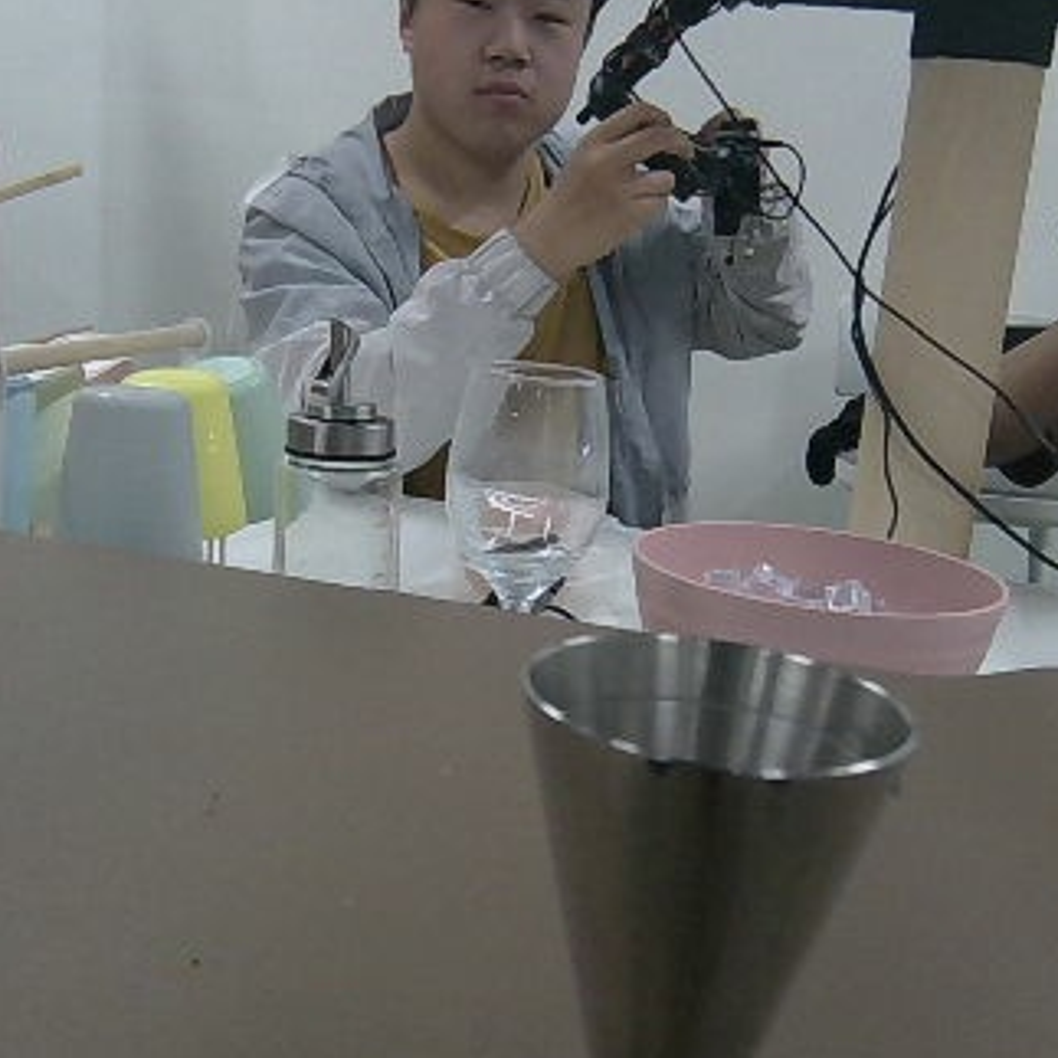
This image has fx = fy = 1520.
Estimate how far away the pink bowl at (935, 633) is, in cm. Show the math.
True size: about 17.8 cm
Edge pixels: (634, 560), (992, 626)
Size in the image = sqrt((992 - 634)^2 + (626 - 560)^2) = 364 px
Depth = focal length * true size / size in the image = 1520 * 17.8 / 364 = 74.3 cm
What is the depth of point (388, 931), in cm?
35.9
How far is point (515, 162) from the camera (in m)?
1.38
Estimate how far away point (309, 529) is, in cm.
70.2
